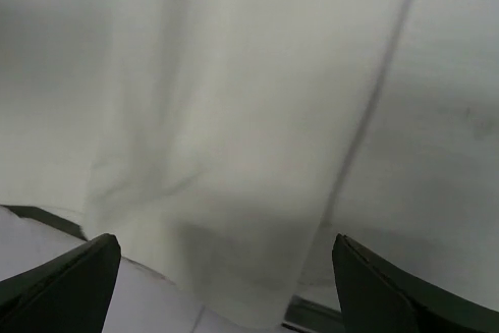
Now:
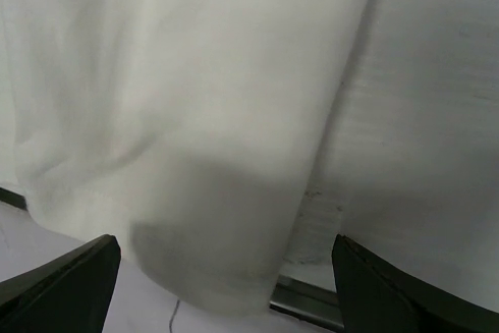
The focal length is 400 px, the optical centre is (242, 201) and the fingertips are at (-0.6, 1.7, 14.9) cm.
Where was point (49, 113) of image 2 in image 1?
[124, 149]
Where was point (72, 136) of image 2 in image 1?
[138, 168]
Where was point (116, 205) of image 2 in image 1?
[162, 226]
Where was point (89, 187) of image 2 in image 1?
[141, 211]
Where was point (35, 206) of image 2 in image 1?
[92, 224]
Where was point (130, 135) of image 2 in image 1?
[183, 171]
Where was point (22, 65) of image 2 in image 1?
[113, 112]
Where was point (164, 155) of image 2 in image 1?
[208, 188]
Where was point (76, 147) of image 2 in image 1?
[139, 176]
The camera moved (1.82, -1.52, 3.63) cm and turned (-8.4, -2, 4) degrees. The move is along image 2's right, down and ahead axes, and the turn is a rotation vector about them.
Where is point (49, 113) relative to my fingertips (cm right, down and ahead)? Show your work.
Match in image 1: (124, 149)
Lens distortion: small
With the camera's turn undone = (124, 149) rotated by (8.4, 2, -4) degrees = (130, 97)
Parallax in x = 130 - 49 = 81 px
Pixels from centre = 130 - 242 = -112 px
Depth = (focal length · move right - pixels from centre · move ahead) / parallax = (400 · 1.82 - (-112) · 3.63) / 81 = (728 - (-406.56)) / 81 = 1134.56 / 81 = 14.0 cm
Right of the camera = (x - centre x) · depth / focal length = (49 - 242) · 14.0 / 400 = -6.8 cm
Down from the camera = (y - centre y) · depth / focal length = (113 - 201) · 14.0 / 400 = -3.1 cm
Offset = (right, down, depth) - fingertips = (-6.8, -3.1, 14.0) - (-0.6, 1.7, 14.9) = (-6.2, -4.8, -0.9) cm
Would closing now pinch that exact spot? no
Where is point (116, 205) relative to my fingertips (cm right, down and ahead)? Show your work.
Match in image 1: (162, 226)
Lens distortion: small
With the camera's turn undone = (162, 226) rotated by (8.4, 2, -4) degrees = (176, 172)
Parallax in x = 176 - 116 = 60 px
Pixels from centre = 176 - 242 = -66 px
Depth = (focal length · move right - pixels from centre · move ahead) / parallax = (400 · 1.82 - (-66) · 3.63) / 60 = (728 - (-239.58)) / 60 = 967.58 / 60 = 16.1 cm
Right of the camera = (x - centre x) · depth / focal length = (116 - 242) · 16.1 / 400 = -5.1 cm
Down from the camera = (y - centre y) · depth / focal length = (205 - 201) · 16.1 / 400 = 0.2 cm
Offset = (right, down, depth) - fingertips = (-5.1, 0.2, 16.1) - (-0.6, 1.7, 14.9) = (-4.5, -1.5, 1.2) cm
Would closing now pinch that exact spot? no
